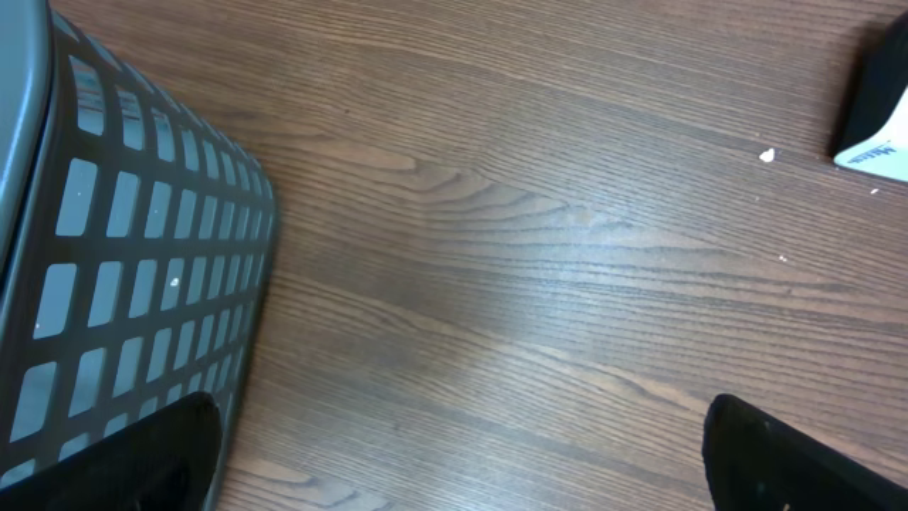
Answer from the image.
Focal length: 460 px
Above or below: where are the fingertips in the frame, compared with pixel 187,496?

above

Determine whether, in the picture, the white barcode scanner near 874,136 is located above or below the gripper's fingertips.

above

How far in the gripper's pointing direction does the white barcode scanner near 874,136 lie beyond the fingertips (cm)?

approximately 25.7 cm

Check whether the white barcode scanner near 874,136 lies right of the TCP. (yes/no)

yes

